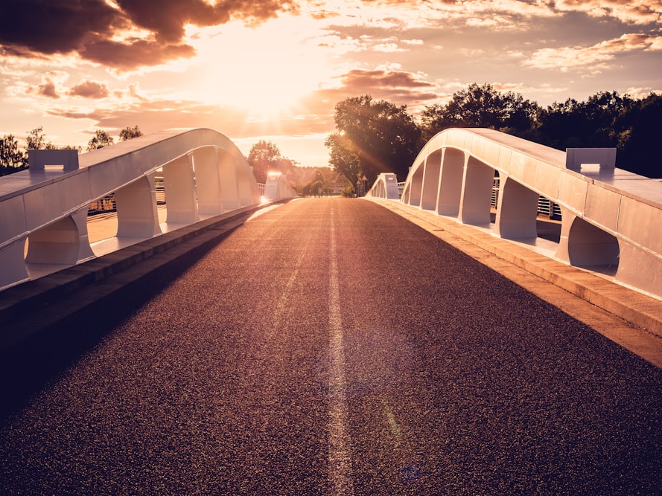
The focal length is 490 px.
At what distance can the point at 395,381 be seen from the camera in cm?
445

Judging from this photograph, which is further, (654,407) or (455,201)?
(455,201)

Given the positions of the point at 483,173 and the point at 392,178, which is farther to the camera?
the point at 392,178

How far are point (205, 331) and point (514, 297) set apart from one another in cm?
451

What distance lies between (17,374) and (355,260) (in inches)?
277

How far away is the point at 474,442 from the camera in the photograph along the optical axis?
3.44 meters

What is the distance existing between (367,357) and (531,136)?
57555 millimetres

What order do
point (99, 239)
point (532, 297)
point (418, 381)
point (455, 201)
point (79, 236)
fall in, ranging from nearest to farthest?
point (418, 381)
point (532, 297)
point (79, 236)
point (99, 239)
point (455, 201)

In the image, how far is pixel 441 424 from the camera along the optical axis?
3.69 meters

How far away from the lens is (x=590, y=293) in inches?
280

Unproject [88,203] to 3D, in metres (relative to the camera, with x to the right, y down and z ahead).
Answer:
(-4.81, -0.88, 9.77)

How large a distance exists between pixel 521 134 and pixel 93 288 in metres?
60.8

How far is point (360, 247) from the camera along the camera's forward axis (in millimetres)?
12744

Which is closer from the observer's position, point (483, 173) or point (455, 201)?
point (483, 173)

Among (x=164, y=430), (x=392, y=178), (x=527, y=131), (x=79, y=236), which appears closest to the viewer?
(x=164, y=430)

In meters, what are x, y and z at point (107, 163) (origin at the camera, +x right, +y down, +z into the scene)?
(-4.85, -1.84, 10.71)

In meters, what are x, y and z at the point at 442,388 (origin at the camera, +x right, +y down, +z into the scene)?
(0.98, 1.23, 4.29)

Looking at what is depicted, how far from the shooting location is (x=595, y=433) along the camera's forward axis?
357cm

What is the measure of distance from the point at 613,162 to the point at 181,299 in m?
8.13

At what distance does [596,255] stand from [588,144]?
48009mm

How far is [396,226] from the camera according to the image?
58.6ft

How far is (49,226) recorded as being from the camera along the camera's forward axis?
926cm

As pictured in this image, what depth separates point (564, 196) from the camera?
924cm
